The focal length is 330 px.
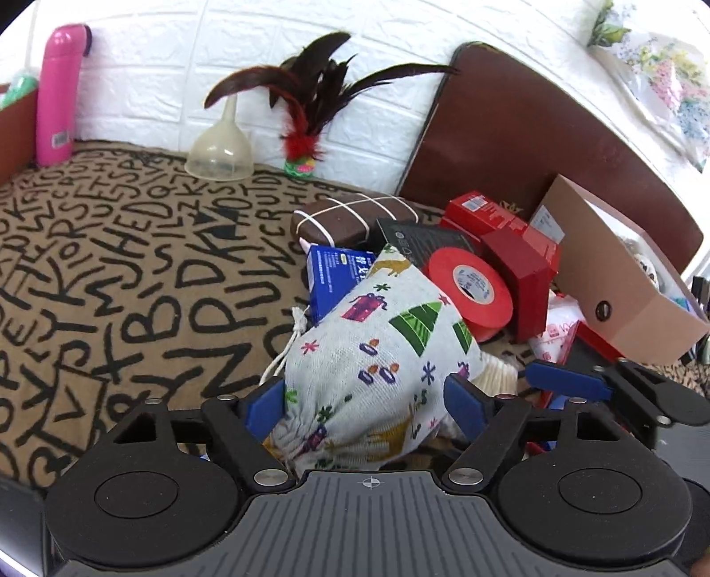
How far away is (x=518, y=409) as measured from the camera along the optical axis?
0.088 metres

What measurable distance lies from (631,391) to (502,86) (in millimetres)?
394

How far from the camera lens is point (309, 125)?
353 millimetres

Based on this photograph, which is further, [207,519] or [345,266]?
[345,266]

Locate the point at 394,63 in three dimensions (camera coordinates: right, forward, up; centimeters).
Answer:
(3.3, 33.3, 29.4)

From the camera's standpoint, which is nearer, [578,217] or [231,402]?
[231,402]

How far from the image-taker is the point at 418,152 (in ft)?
1.359

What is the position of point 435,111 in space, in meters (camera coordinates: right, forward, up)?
(0.087, 0.373, 0.245)

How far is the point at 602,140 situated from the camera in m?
0.390

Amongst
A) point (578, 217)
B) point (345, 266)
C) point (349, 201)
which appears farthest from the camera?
point (578, 217)

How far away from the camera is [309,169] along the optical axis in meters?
0.405

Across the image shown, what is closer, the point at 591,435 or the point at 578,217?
the point at 591,435

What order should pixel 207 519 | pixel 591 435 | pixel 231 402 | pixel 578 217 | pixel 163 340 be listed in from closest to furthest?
1. pixel 207 519
2. pixel 591 435
3. pixel 231 402
4. pixel 163 340
5. pixel 578 217

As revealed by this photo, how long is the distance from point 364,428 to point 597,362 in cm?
25.9

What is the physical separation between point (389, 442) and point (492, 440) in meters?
0.075

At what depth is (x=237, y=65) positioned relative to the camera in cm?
30.7

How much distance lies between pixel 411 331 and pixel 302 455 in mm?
77

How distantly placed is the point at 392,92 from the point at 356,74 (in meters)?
0.053

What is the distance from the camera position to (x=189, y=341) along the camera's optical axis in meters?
0.187

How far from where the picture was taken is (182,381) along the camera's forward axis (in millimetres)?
167

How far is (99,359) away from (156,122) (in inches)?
13.91

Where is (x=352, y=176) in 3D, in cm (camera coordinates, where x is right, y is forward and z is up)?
(-2.1, 44.2, 17.4)

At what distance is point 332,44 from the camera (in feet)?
1.003
